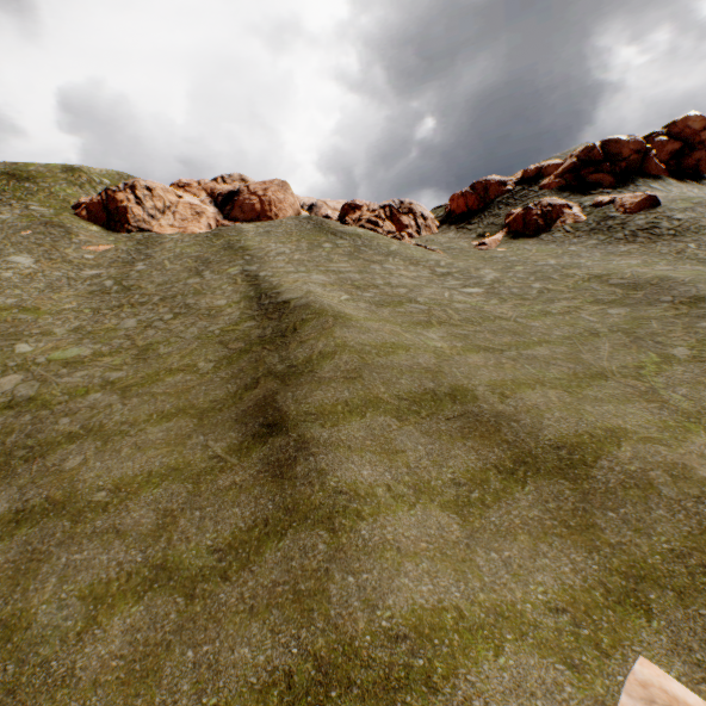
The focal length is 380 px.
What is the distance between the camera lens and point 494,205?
47.6m

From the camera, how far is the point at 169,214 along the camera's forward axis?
1688 inches

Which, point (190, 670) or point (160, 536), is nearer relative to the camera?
point (190, 670)

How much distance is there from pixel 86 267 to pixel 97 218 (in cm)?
1566

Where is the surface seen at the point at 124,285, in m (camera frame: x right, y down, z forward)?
(-15.92, -4.67, 26.37)

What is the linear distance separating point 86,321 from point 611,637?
2527 centimetres

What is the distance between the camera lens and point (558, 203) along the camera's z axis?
37.9m

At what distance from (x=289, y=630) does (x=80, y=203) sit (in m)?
53.9

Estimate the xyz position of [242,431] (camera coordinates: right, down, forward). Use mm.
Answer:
(-3455, 2453, 11788)

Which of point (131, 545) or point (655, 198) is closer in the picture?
point (131, 545)

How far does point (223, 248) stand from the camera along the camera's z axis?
32.7m

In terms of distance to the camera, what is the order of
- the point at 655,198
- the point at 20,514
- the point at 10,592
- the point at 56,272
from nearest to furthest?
1. the point at 10,592
2. the point at 20,514
3. the point at 56,272
4. the point at 655,198

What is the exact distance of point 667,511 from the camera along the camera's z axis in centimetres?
849

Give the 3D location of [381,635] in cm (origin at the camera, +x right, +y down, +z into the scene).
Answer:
(46, 464, 615)

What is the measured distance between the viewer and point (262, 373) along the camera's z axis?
47.2 feet

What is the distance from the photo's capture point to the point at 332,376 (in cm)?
1343

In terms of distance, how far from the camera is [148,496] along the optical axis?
9.87m

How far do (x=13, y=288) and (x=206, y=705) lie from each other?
93.5 ft

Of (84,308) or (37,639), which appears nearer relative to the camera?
(37,639)

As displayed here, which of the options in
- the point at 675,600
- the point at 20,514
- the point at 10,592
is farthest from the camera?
the point at 20,514

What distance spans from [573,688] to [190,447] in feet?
34.2

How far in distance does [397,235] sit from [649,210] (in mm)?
20879

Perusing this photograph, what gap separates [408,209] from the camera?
48.0 meters
